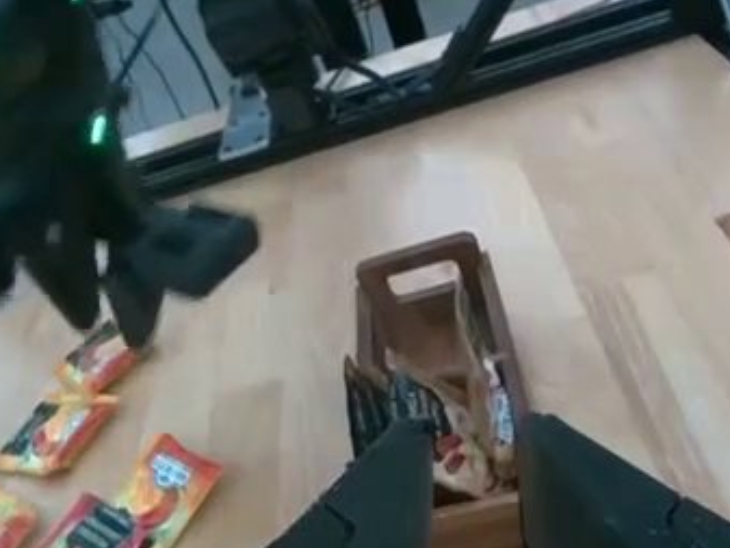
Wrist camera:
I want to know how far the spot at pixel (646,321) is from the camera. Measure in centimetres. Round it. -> 38 cm
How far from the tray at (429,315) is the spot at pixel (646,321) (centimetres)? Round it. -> 12 cm
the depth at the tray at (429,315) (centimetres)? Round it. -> 40 cm
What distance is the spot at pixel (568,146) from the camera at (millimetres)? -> 536 mm
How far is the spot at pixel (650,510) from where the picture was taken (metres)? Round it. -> 0.07 m
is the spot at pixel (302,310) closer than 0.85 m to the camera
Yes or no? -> yes
